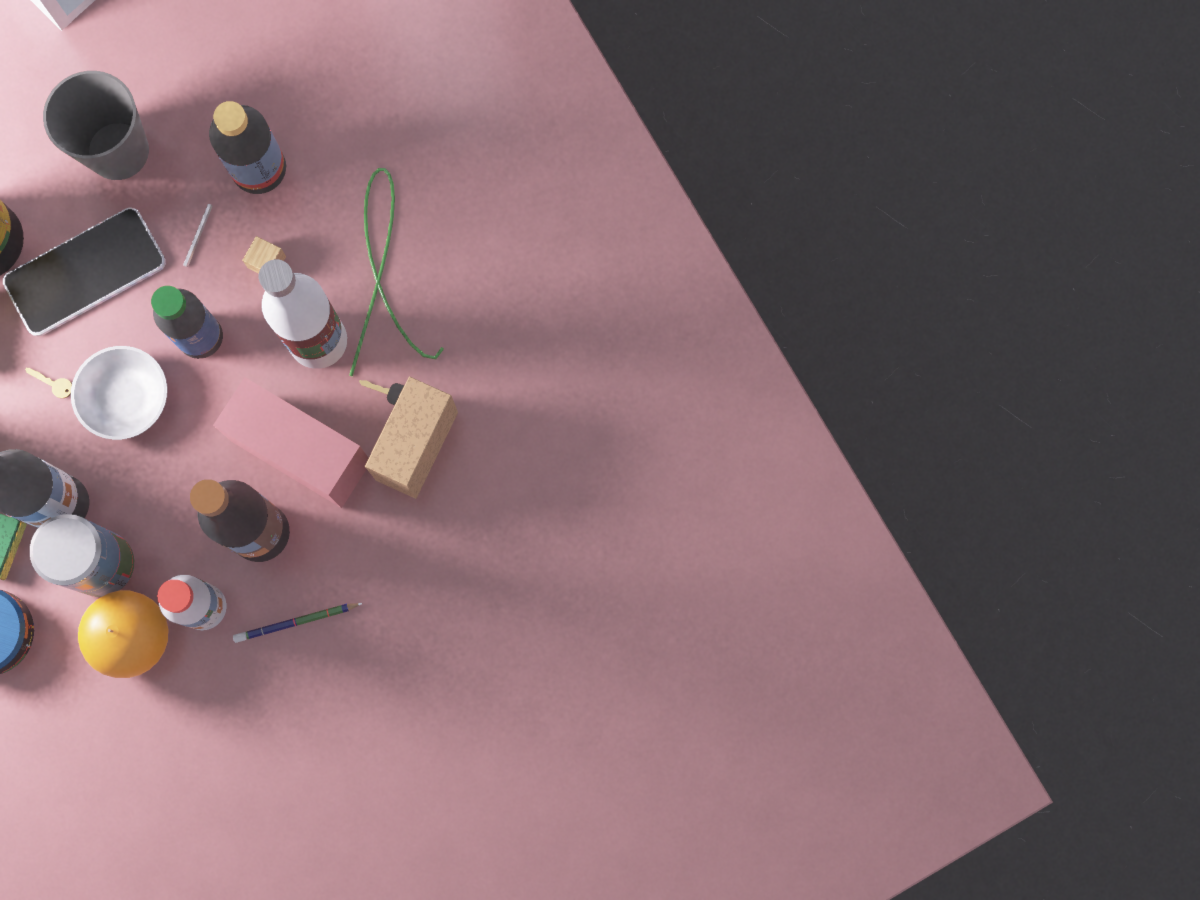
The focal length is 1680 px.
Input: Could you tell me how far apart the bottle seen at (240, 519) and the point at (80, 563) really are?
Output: 0.5 ft
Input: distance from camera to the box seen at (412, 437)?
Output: 5.3 ft
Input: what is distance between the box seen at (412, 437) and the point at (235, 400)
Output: 0.6 ft
